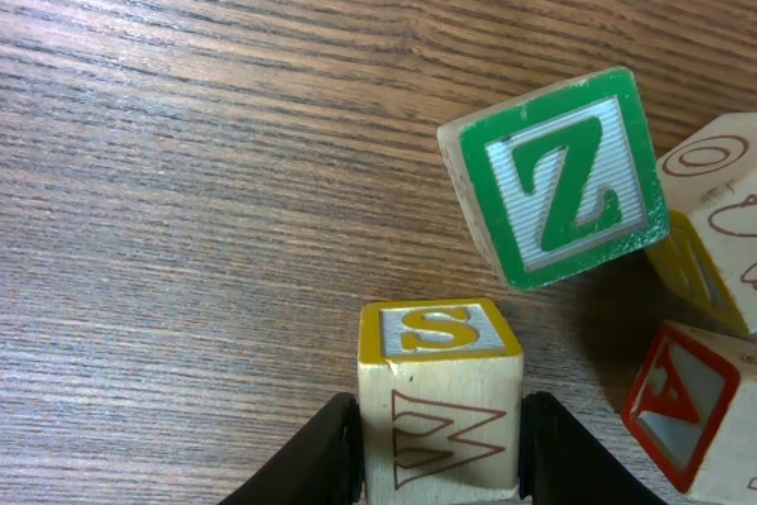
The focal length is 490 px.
Measure the sideways offset of the green cube from the jaws. Answer in a sentence.
The horizontal offset in the image from the tool tip to the green cube is 1.7 centimeters right.

How much reach is still needed along the approach axis to get level with the green cube? Answer in a sentence.
To be level with the green cube, the gripper must still advance 0.6 centimeters.

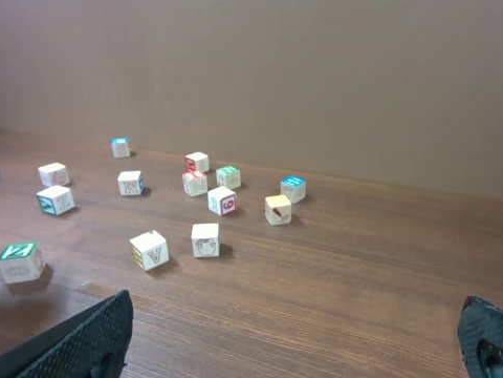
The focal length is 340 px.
Measure the sideways offset of the green-and-white cube at pixel (21, 263) from the jaws. Answer in a sentence.
The horizontal offset in the image from the tool tip to the green-and-white cube at pixel (21, 263) is 28.9 centimeters left.

How much reach is still needed along the approach axis to get level with the cream cube at pixel (149, 243)? Answer in a sentence.
To be level with the cream cube at pixel (149, 243), the gripper must still advance 24.9 centimeters.

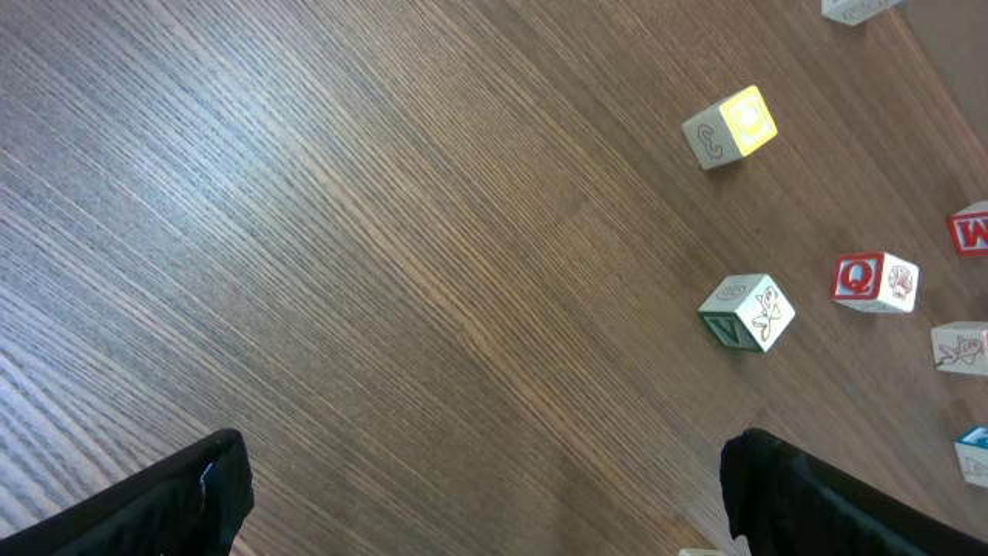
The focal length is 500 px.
Measure the sideways offset of the cream cube at pixel (746, 311) from the jaws. Answer in a sentence.
The horizontal offset in the image from the tool tip to the cream cube at pixel (746, 311) is 13.0 centimeters right.

How much reach is still needed along the approach axis to get level with the cream cube at pixel (746, 311)? Answer in a sentence.
To be level with the cream cube at pixel (746, 311), the gripper must still advance 15.3 centimeters.

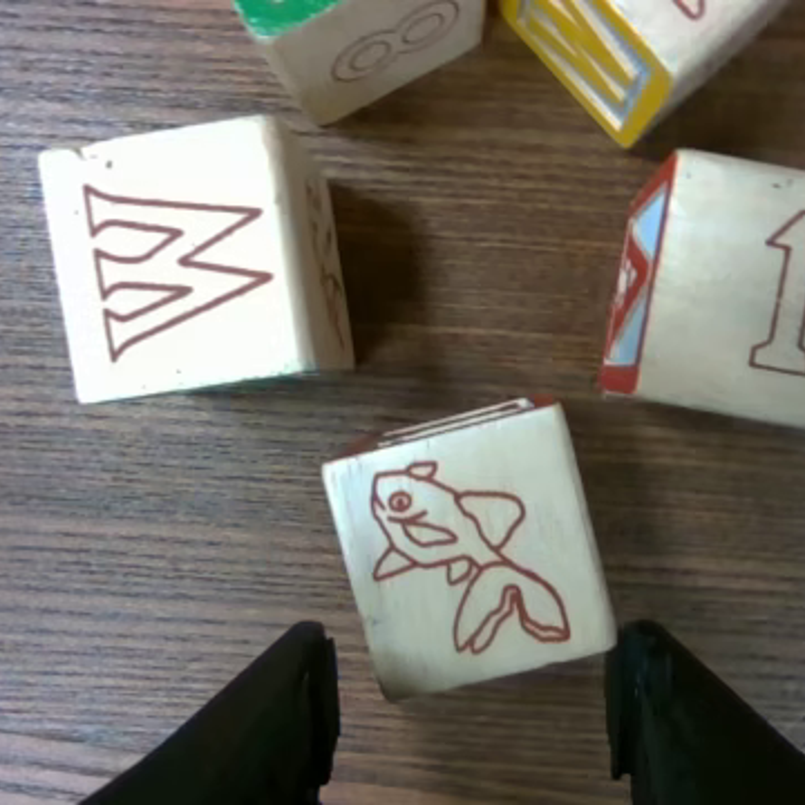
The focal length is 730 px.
Measure the sideways offset of the cream cube at pixel (191, 209) from the jaws. Answer in a sentence.
The horizontal offset in the image from the tool tip to the cream cube at pixel (191, 209) is 3.3 centimeters left.

How much reach is still needed along the approach axis to get level with the cream cube at pixel (191, 209)? Answer in a sentence.
To be level with the cream cube at pixel (191, 209), the gripper must still advance 1.4 centimeters.

